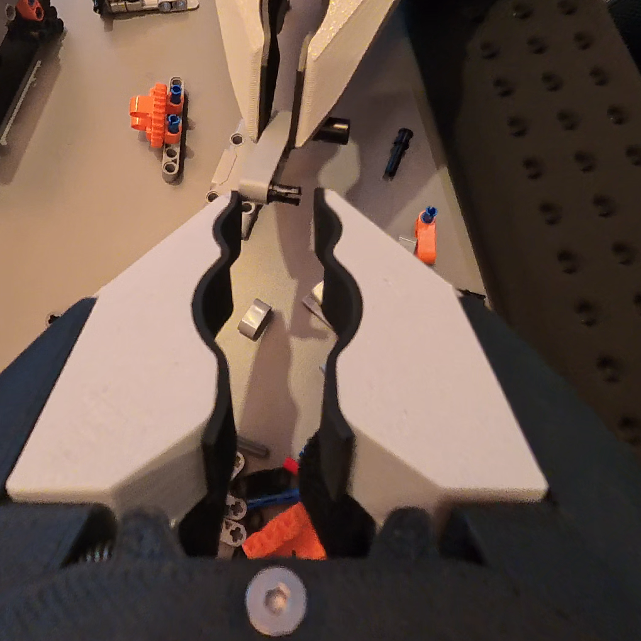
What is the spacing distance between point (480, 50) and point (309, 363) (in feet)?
0.551

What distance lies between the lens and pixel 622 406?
0.657 ft

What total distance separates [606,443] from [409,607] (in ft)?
0.125

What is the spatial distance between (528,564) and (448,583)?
1.2cm

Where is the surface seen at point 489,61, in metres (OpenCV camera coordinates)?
(0.079, -0.124, 0.230)

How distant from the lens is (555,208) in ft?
0.708

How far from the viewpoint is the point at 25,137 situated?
0.756ft

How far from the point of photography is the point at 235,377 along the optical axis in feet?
0.702

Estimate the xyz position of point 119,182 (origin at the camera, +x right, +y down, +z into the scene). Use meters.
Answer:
(-0.097, -0.068, 0.229)

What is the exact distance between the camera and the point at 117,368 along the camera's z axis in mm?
79

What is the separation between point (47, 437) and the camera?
0.069 m

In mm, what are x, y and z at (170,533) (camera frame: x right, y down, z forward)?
(-18, 24, 62)

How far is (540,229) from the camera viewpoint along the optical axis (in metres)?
0.214

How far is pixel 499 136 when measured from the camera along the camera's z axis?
0.222 meters

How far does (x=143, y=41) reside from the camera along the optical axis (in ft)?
0.807
